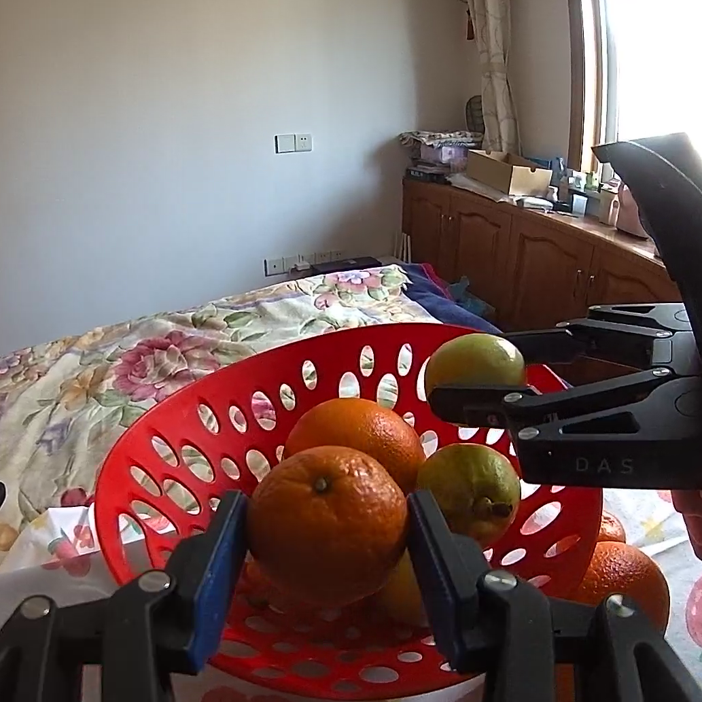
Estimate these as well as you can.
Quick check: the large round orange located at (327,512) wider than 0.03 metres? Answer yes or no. Yes
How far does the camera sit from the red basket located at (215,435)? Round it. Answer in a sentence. The red basket located at (215,435) sits about 0.25 metres away.
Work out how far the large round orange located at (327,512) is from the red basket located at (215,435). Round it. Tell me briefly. 0.17 metres
